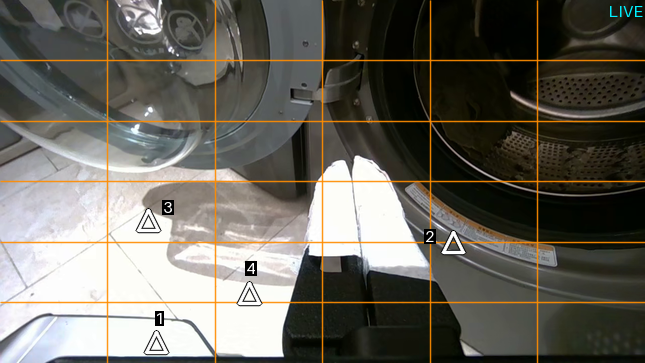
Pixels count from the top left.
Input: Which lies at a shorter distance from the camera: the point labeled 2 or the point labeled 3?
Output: the point labeled 2
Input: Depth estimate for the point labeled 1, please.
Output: 47.8 cm
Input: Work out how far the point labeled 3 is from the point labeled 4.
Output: 37.9 cm
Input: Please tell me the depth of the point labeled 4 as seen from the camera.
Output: 79.0 cm
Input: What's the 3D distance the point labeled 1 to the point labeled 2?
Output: 48.9 cm
